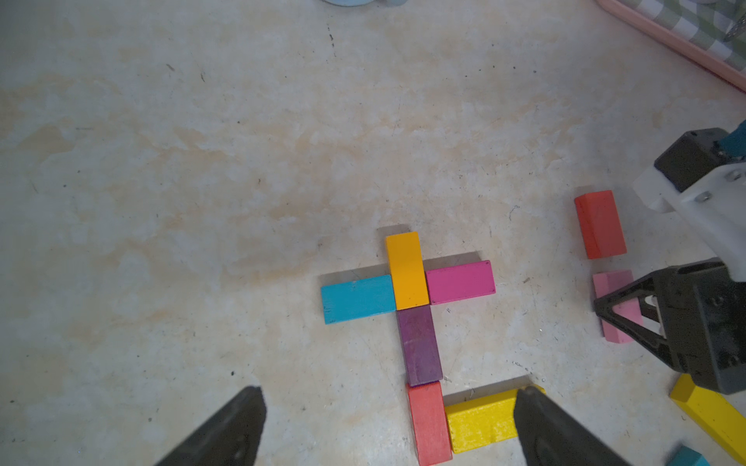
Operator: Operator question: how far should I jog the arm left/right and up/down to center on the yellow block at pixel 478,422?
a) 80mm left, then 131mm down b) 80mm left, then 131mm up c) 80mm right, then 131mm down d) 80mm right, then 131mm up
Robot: c
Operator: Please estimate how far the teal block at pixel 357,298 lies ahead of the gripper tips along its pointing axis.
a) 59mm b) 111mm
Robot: b
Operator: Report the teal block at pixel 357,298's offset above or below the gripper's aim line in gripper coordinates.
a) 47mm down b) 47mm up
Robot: a
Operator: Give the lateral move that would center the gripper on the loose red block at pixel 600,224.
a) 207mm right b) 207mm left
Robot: a
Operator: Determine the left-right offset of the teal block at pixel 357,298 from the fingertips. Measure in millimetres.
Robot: 19mm left.
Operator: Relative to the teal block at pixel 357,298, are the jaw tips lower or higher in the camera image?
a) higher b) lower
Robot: b
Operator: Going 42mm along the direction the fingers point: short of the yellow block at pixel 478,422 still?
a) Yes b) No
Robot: a
